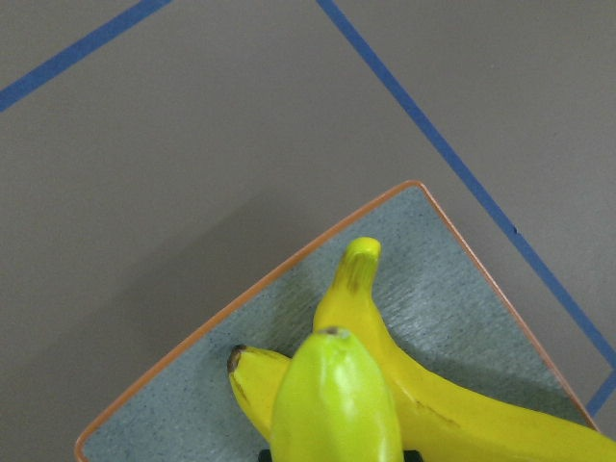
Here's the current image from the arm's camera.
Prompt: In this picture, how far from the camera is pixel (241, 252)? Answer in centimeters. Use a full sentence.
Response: Along the camera's viewing axis, pixel (241, 252) is 27.8 centimeters out.

